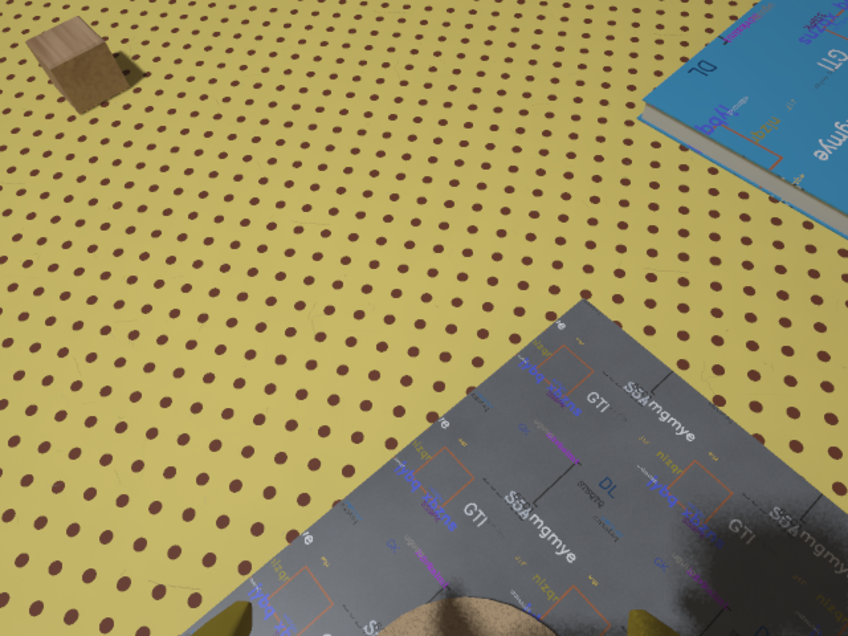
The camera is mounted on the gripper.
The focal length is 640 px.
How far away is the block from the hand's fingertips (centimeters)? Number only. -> 38.3
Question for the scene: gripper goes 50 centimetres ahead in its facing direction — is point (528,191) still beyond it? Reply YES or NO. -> NO.
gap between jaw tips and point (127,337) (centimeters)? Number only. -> 24.2
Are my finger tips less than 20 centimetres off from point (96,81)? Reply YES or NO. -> NO.
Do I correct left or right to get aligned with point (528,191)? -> right
